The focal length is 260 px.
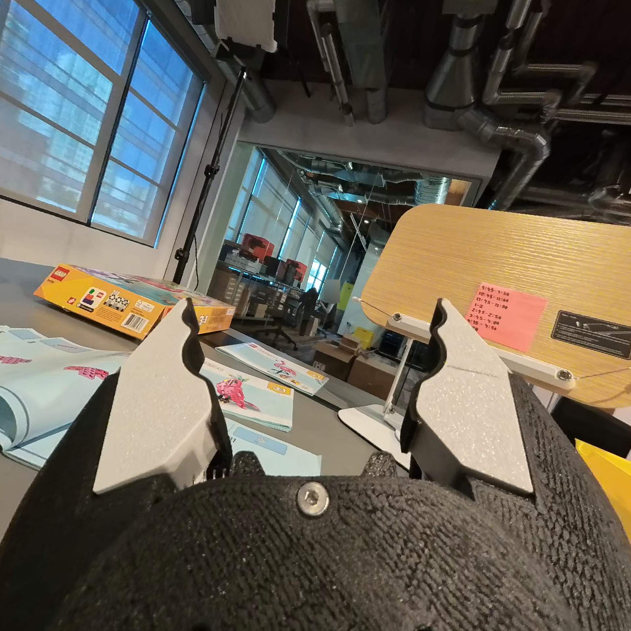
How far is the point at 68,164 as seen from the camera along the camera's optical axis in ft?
7.680

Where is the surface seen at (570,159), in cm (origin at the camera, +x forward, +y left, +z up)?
(275.2, -264.9, 162.4)

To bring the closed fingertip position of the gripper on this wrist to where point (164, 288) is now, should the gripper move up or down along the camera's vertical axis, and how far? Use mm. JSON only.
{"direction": "up", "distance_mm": 39}

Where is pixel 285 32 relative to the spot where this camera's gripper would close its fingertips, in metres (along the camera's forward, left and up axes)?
(0.601, 0.086, 0.794)

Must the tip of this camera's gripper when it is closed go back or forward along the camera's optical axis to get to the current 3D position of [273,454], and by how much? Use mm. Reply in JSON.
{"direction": "forward", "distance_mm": 96}

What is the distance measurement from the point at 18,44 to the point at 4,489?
10.897ft

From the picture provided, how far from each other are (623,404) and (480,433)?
0.357m

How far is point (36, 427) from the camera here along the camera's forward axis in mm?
169

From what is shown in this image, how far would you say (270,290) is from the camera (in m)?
4.749

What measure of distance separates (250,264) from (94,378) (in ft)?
12.156

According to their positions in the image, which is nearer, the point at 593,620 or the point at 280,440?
the point at 593,620

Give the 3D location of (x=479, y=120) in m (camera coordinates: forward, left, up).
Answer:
(2.266, -1.402, 1.669)

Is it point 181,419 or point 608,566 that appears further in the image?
point 181,419

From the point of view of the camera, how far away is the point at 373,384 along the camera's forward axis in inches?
109.44

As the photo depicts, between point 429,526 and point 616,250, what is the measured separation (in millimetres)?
471

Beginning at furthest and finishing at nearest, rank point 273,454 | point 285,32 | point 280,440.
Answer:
point 285,32 → point 280,440 → point 273,454

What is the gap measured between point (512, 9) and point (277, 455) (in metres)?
2.609

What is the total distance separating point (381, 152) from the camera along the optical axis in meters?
2.761

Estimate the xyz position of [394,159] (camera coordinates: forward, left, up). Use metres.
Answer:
(2.711, -0.813, 1.597)

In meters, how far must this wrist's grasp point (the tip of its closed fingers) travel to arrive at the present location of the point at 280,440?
0.191

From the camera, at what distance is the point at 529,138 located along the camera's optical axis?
7.089 feet

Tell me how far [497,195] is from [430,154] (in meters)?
0.876

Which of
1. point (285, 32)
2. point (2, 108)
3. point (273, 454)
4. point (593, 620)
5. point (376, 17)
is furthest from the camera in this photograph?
point (2, 108)

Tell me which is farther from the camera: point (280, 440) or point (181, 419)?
point (280, 440)

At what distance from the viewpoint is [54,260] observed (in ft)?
7.878

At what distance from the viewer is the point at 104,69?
7.716 ft

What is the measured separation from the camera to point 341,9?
180.6 centimetres
